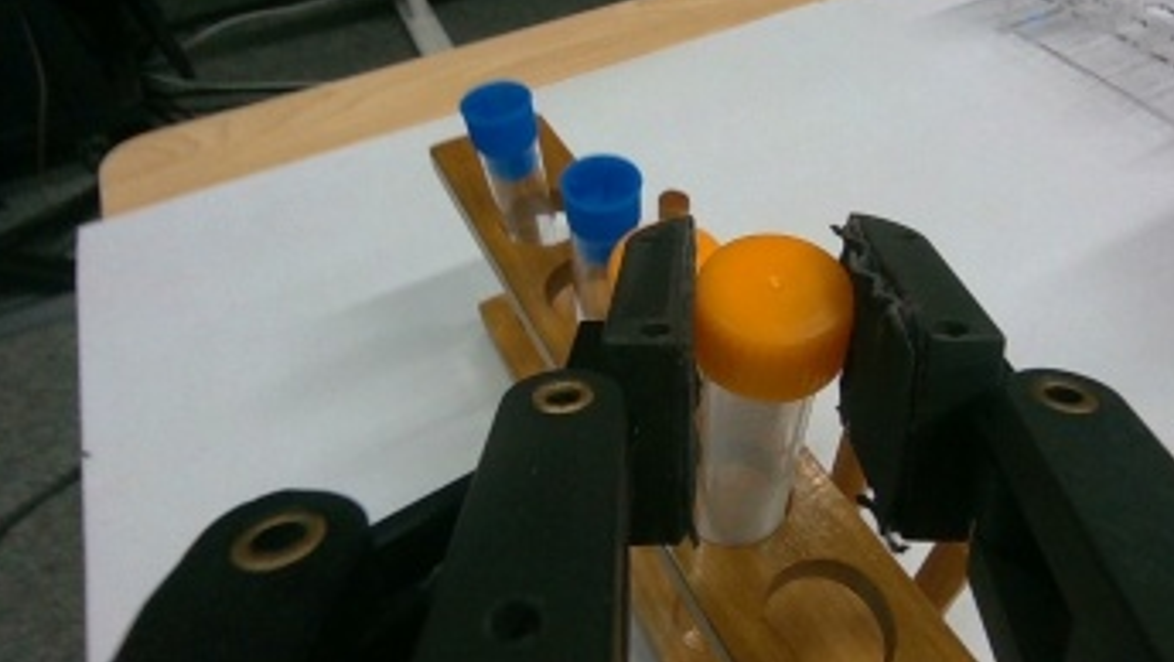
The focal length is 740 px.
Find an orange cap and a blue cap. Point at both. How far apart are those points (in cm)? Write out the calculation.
Orange cap: pixel (772, 288), depth ≈ 9.1 cm
Blue cap: pixel (496, 107), depth ≈ 16.8 cm
Difference in the image plane ≈ 6.7 cm
Depth difference = 16.8 - 9.1 = 7.7 cm
Distance = √(difference in the image plane² + depth difference²) = √(6.7² + 7.7²) = 10.2 cm
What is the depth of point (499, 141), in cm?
17.0
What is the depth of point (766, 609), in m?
0.13
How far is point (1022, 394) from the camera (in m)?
0.07
